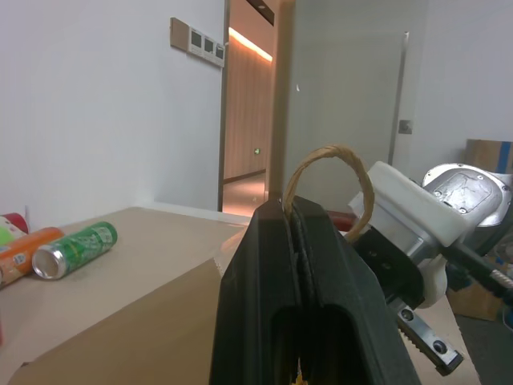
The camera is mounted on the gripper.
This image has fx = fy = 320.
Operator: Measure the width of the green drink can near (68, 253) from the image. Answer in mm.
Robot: Approximately 53 mm.
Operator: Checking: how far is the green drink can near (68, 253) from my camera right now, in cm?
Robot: Maybe 48.2 cm.
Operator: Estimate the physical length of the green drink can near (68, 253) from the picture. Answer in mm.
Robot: close to 143 mm
